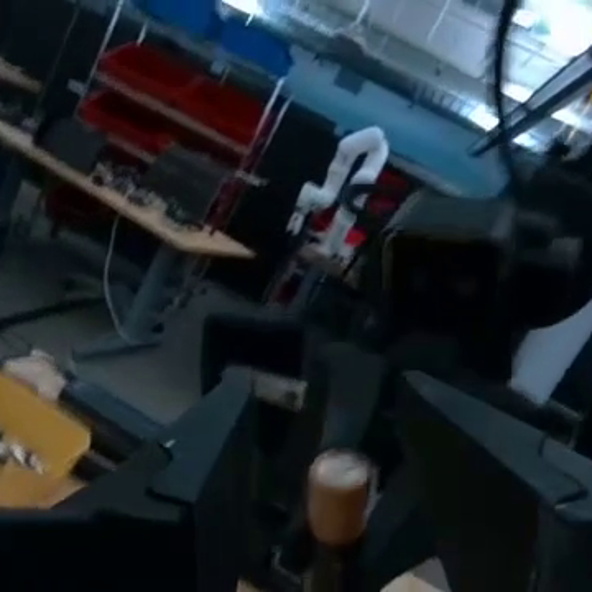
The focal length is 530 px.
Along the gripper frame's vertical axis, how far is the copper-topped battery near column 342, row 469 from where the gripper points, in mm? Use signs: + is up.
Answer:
-25
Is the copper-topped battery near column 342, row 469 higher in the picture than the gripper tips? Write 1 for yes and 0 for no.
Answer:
0
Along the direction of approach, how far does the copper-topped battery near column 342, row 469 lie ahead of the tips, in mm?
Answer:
8
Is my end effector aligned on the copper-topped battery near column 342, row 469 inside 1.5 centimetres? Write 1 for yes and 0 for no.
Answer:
0
